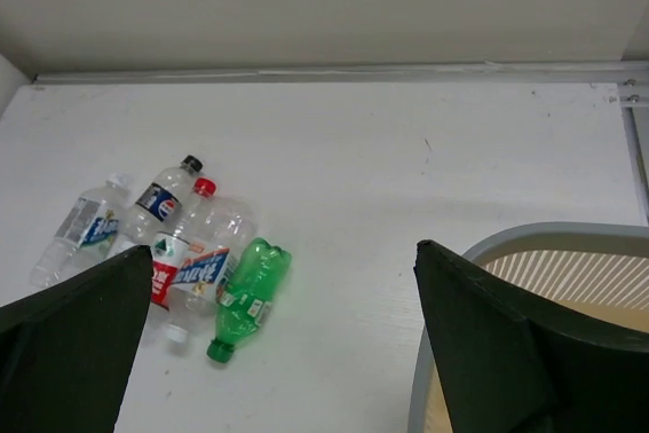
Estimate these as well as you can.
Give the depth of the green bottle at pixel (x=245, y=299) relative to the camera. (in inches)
Somewhere near 21.6 inches.
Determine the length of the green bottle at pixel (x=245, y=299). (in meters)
I make the green bottle at pixel (x=245, y=299) about 0.153 meters.
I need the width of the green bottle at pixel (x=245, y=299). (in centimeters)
It measures about 6.2 centimeters.
